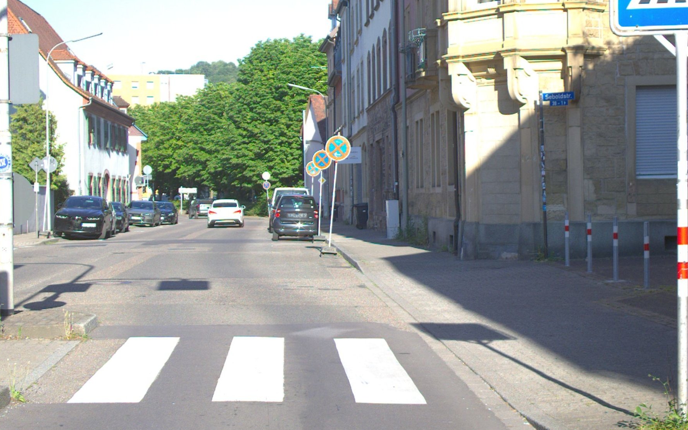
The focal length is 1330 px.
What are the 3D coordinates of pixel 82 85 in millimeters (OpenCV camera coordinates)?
(-14369, -7076, 72894)

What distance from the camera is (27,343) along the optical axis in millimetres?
13158

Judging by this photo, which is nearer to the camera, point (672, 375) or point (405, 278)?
point (672, 375)

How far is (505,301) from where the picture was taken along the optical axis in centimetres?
1788

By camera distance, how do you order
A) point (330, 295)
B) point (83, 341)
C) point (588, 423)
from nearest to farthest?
point (588, 423) < point (83, 341) < point (330, 295)

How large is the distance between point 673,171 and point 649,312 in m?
10.9

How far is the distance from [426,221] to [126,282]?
52.2 ft

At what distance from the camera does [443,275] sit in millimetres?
23133

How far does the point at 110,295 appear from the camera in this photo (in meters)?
19.5

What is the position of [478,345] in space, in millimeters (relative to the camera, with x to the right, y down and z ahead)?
(1332, 1292, 13220)

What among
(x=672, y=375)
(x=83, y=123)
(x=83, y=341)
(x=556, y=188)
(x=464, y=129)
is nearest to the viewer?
(x=672, y=375)

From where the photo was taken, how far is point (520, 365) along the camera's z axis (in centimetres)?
1174

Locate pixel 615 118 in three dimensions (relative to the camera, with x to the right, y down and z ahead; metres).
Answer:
(5.25, -1.86, 25.71)

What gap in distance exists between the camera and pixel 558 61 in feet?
83.8

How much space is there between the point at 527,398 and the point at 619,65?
55.0ft

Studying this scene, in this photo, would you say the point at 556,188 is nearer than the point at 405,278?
No

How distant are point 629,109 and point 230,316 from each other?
483 inches

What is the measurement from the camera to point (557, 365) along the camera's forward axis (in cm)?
1151

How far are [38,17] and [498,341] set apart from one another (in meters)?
69.2

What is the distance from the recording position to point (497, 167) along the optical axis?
26665 millimetres

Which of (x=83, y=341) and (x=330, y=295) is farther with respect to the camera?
(x=330, y=295)

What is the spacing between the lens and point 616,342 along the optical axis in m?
12.8

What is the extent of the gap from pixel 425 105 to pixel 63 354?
25895 mm
